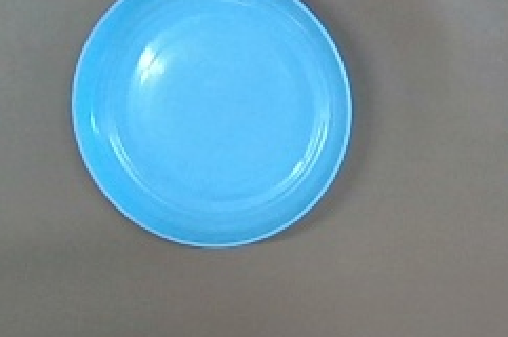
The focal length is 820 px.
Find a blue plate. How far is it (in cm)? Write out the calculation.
Pixel: (211, 85)
Edges: (72, 106), (350, 106)
Size in pixels = 350 - 72 = 278 px
Actual size ≈ 19.6 cm
Depth = focal length * actual size / size in pixels = 820 * 19.6 / 278 = 57.8 cm
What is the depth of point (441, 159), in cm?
60.7
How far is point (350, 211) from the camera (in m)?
0.61
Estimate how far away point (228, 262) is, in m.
0.62
